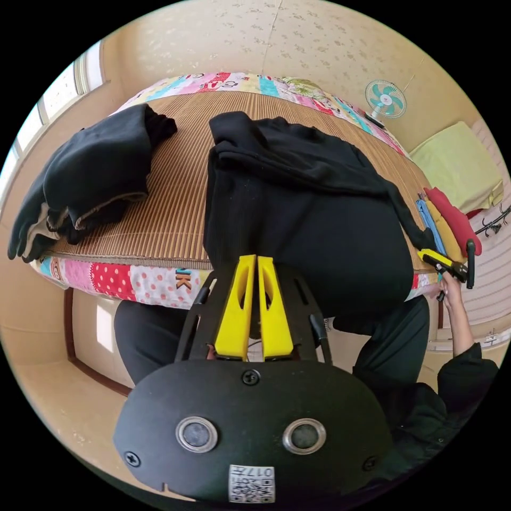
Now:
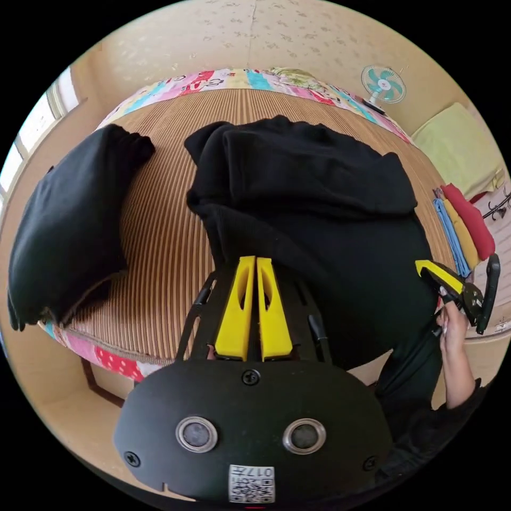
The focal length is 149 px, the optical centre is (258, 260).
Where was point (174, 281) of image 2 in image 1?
[176, 207]
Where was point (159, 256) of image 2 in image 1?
[168, 193]
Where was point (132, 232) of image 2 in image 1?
[150, 179]
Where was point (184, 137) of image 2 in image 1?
[201, 124]
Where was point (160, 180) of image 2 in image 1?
[177, 150]
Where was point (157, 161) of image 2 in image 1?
[178, 139]
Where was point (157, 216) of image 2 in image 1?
[172, 170]
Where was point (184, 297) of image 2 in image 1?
[180, 218]
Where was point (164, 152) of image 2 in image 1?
[184, 133]
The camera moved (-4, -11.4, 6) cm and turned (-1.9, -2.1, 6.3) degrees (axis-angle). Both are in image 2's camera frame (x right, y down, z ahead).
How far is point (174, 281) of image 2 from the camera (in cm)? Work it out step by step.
Match in image 1: (176, 207)
Lens distortion: too large to triangulate
Depth by eye: about 17.8 cm
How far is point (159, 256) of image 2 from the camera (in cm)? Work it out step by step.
Match in image 1: (168, 193)
Lens distortion: too large to triangulate
Depth by eye: about 18.5 cm
